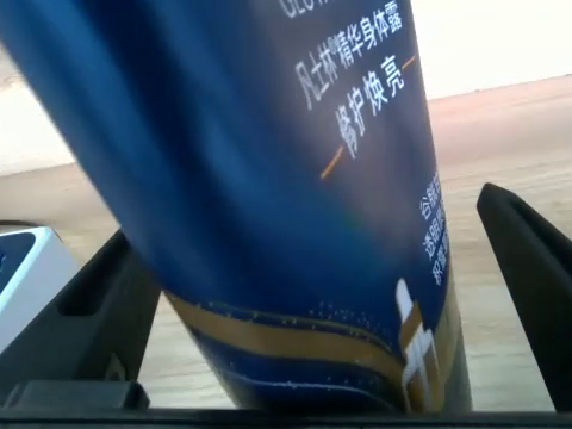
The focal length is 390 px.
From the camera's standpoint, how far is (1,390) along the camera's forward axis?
0.210 ft

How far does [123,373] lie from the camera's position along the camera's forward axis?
8.4 cm

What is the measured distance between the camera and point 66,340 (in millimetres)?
73

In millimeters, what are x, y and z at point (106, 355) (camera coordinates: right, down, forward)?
(-35, 27, 77)

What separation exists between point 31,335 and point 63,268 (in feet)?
0.37

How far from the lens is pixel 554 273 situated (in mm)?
82

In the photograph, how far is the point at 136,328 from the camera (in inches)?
3.60

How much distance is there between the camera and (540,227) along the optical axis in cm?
9.5

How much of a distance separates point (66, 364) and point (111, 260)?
2.8 cm

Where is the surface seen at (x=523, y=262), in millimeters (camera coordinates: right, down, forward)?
(59, 12, 94)

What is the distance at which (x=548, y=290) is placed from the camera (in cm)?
8.3

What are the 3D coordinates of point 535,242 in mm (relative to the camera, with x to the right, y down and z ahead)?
(60, 7, 91)

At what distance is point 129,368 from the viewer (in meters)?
0.09

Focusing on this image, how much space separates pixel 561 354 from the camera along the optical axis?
7.9cm
